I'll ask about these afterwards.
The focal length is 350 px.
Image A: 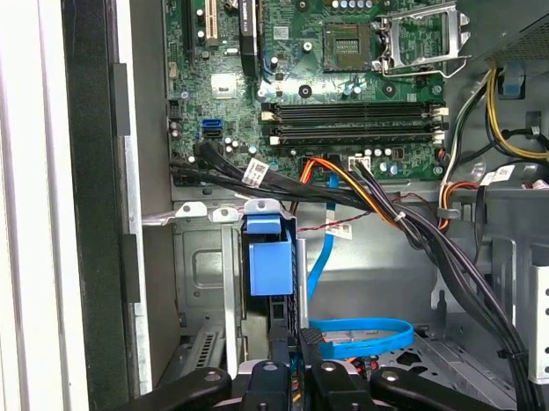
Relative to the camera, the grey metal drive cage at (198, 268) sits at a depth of 0.325 m.
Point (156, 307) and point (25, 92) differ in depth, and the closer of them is point (25, 92).
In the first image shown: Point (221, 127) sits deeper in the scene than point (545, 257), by 0.094 m.
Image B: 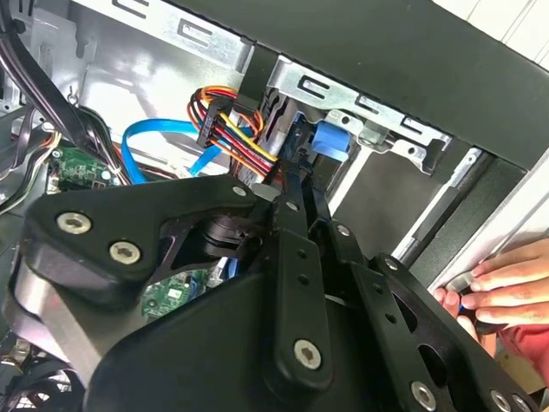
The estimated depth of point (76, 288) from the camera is 0.065 m.
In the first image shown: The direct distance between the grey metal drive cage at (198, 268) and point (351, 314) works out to 0.154 m.
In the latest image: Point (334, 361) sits 0.073 m from the camera.
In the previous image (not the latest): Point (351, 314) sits 0.340 m from the camera.
